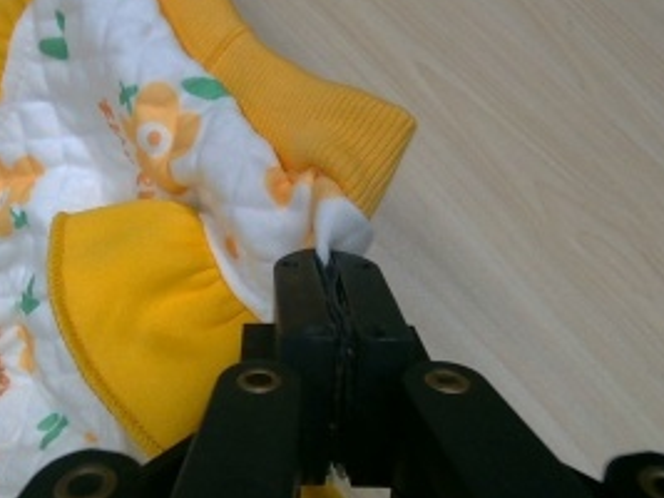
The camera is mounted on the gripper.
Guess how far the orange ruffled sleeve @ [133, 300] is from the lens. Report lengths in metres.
0.096 metres.
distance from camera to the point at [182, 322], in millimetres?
Somewhere near 97 millimetres.
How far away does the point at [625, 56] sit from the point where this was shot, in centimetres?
Roughly 26.3 centimetres.
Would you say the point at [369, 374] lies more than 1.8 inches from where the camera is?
Yes.
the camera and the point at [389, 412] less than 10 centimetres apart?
Yes.
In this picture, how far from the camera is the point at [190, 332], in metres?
I'd say 0.096 metres.
